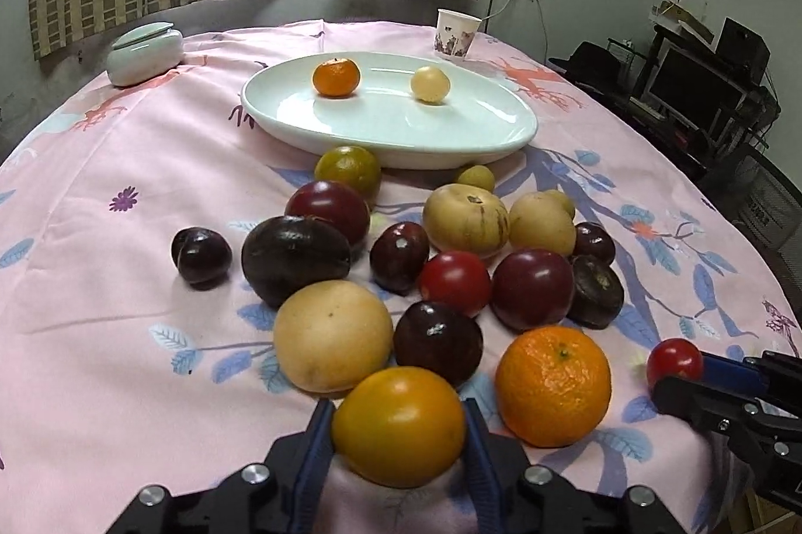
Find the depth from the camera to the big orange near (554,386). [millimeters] ~110 mm
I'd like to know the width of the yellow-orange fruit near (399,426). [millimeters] ~37 mm
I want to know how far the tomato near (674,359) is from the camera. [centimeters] ~12.6 cm
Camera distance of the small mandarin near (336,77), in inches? ~10.9 in
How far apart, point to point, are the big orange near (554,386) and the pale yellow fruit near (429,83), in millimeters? ~306 mm
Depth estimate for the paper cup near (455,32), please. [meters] ~0.427 m
